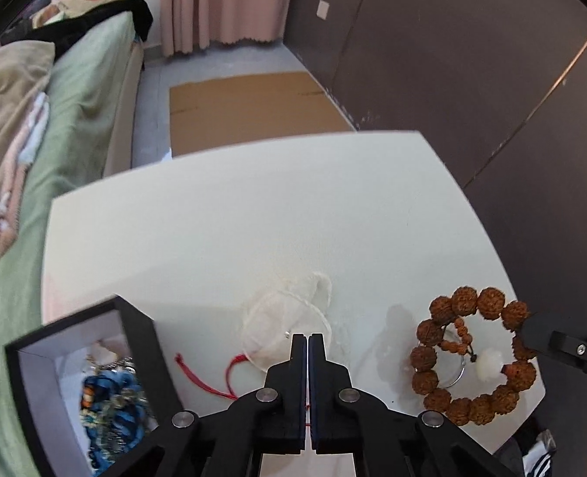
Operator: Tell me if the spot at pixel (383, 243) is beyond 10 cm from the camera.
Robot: yes
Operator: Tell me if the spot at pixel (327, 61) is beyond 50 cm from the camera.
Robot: yes
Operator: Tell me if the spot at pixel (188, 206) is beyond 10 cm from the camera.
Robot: yes
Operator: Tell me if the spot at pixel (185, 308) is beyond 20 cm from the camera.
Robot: no
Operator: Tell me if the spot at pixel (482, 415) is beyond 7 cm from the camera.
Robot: yes
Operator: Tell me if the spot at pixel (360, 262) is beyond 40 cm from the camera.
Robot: no
